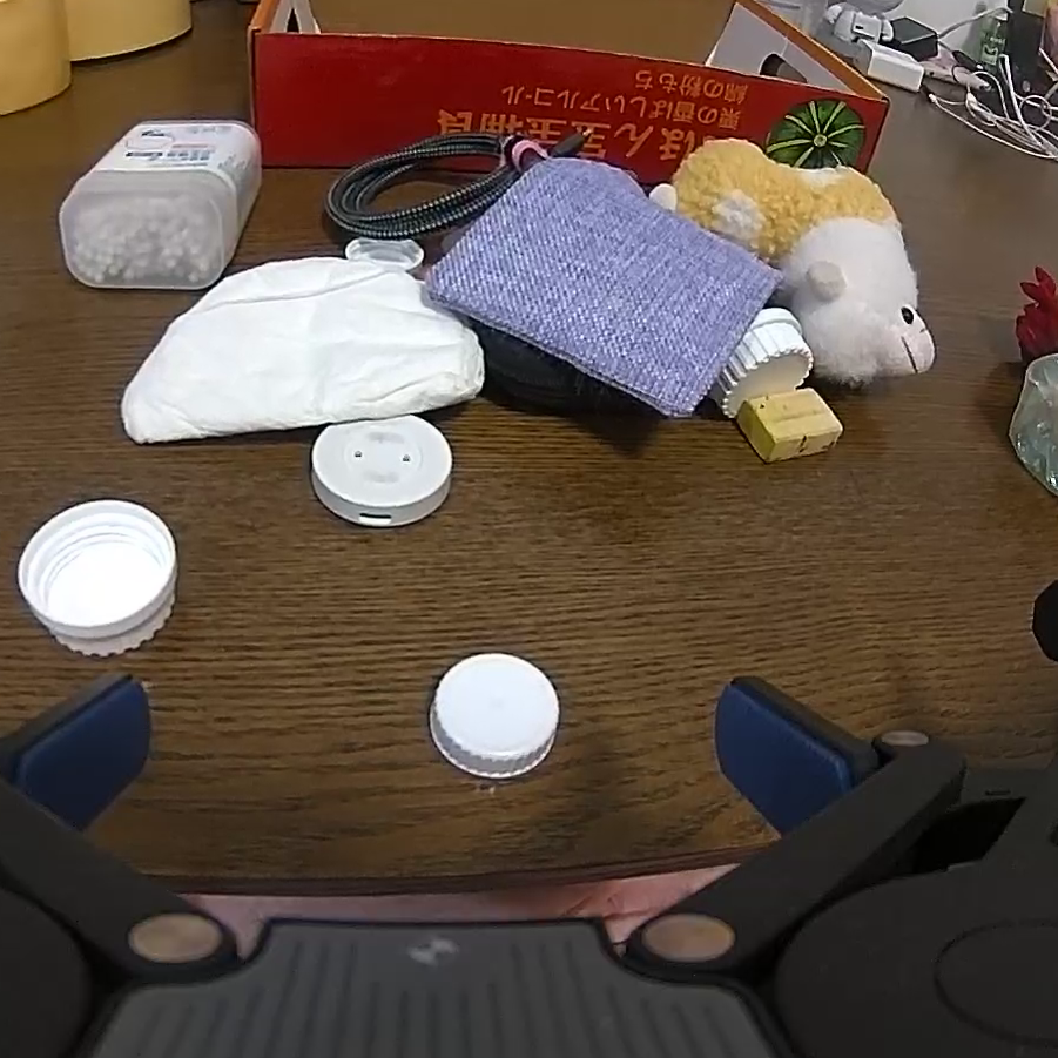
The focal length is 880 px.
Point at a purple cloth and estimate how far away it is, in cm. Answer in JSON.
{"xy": [599, 300], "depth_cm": 26.4}
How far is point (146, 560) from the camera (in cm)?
20.9
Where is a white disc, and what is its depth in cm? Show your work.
Position in the image: (382, 470)
Edges: (311, 481), (452, 466)
Size in the image = √((452 - 311)² + (481 - 466)²) = 142 px
Actual size ≈ 4.0 cm
Distance = focal length × actual size / size in the image = 880 × 4.0 / 142 = 24.8 cm
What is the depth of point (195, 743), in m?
0.191
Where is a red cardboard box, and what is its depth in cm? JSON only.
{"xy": [552, 112], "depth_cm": 38.7}
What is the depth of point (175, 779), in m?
0.185
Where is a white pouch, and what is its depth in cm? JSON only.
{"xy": [305, 364], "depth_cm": 26.7}
